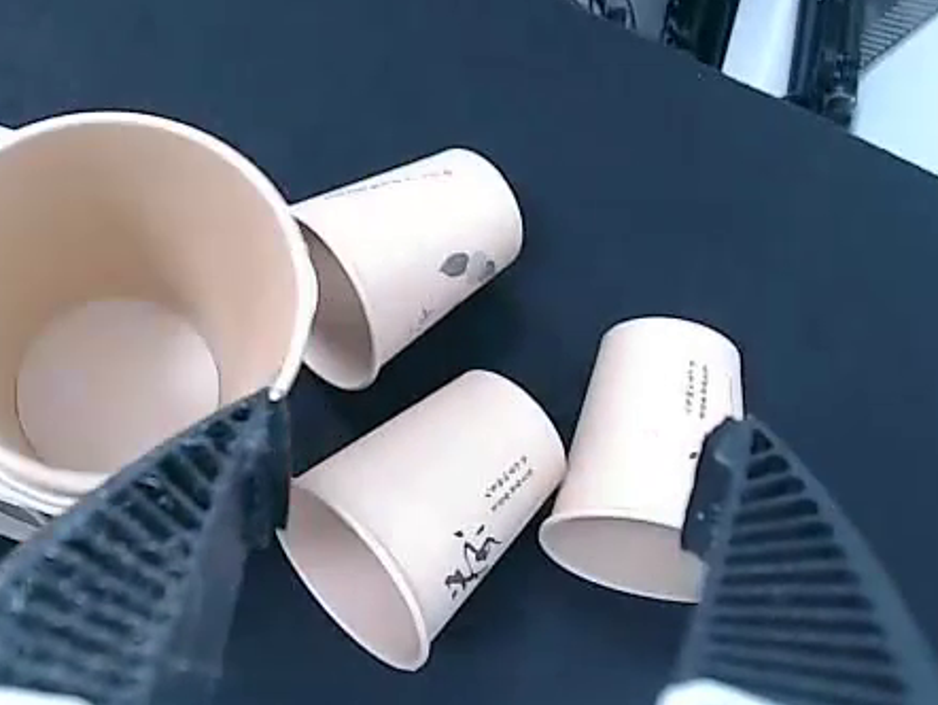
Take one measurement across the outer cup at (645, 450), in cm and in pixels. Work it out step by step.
Actual size ≈ 10.6 cm
Edges: (613, 587), (678, 319)
Size in the image = √((678 − 613)² + (587 − 319)²) = 276 px
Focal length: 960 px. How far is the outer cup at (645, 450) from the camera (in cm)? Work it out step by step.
Depth = focal length × actual size / size in the image = 960 × 10.6 / 276 = 36.9 cm
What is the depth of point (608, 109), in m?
0.454
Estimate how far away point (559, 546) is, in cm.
36.5
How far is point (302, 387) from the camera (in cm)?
37.9
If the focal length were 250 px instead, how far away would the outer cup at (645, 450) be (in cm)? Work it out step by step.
Depth = focal length × actual size / size in the image = 250 × 10.6 / 276 = 9.6 cm
